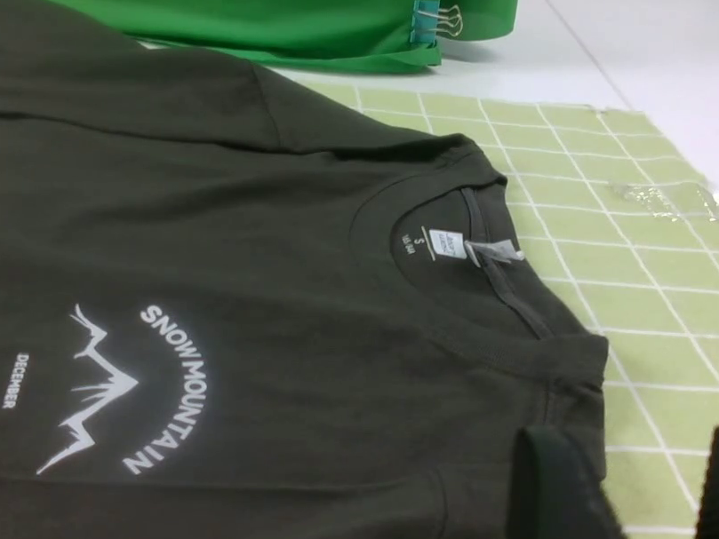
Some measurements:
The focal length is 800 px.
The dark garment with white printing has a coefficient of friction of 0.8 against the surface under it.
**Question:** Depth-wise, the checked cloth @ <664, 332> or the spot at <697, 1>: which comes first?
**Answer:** the checked cloth @ <664, 332>

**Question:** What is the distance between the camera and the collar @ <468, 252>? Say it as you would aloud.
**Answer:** forty-four centimetres

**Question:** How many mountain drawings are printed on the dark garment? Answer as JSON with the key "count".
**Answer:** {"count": 1}

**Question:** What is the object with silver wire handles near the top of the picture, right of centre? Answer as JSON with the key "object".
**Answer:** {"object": "binder clip"}

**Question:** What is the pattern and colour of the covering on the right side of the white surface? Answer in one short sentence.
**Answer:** It is light green with a grid of white lines.

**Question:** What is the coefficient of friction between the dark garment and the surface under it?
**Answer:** It is 0.8.

